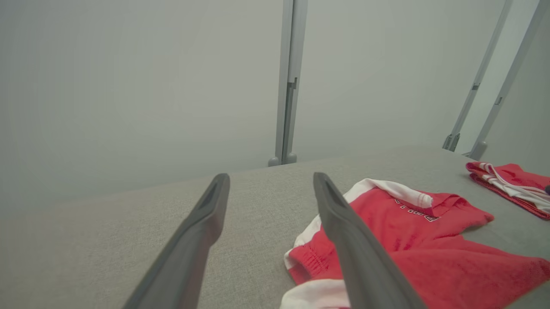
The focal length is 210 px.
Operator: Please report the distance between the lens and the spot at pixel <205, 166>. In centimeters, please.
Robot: Approximately 66.3 cm.
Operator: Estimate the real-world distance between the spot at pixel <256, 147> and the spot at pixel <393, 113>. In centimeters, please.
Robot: Just about 58.9 cm.
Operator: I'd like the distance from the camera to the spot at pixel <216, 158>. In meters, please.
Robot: Close to 0.666 m.
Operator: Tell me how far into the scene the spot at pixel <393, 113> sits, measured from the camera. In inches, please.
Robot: Looks like 34.4 in.
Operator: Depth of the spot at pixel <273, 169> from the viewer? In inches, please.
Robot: Maybe 16.7 in.
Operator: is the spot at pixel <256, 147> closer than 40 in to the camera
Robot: yep
